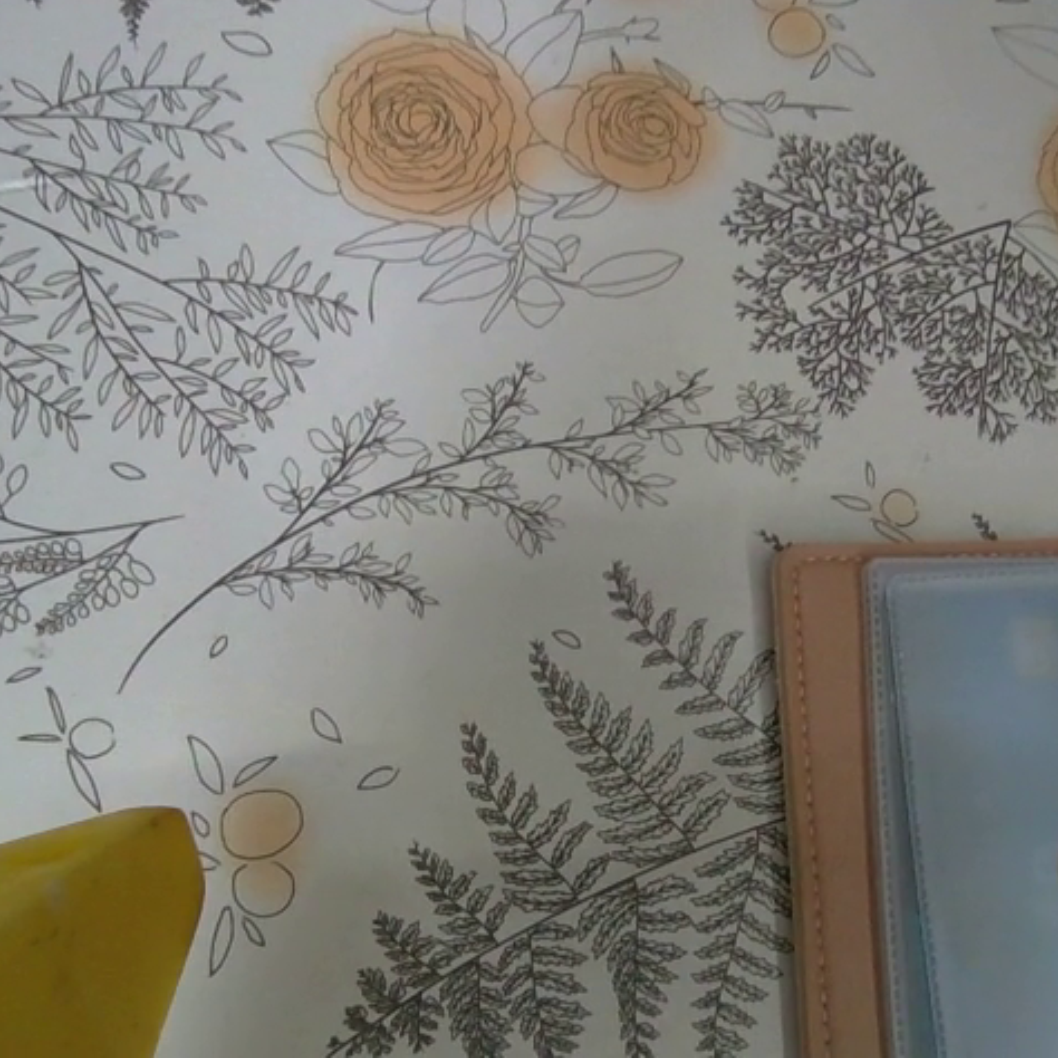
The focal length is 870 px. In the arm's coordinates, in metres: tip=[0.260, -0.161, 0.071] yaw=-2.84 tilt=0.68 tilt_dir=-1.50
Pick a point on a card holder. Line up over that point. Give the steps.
Card holder: pixel (1052, 746)
Where the gripper would land: (569, 794)
Gap right in the image ≈ 0.091 m
Gap up in the image ≈ 0.005 m
Image right, in the arm's axes = (cos(yaw), sin(yaw)) = (cos(-2.84), sin(-2.84)) = (-0.955, -0.297)
Image up, in the arm's axes = (-sin(yaw), cos(yaw)) = (0.297, -0.955)
Move = gap right × image right + gap up × image up = 0.091 × (-0.955, -0.297) + 0.005 × (0.297, -0.955) = (-0.085, -0.032) m
New position = tip + move = (0.260, -0.161) + (-0.085, -0.032) = (0.175, -0.193) m
Distance to move = √((-0.085)² + (-0.032)²) = 0.091 m
Lined up to begin with (within 0.02 m)? 0.091 ≥ 0.02, so no
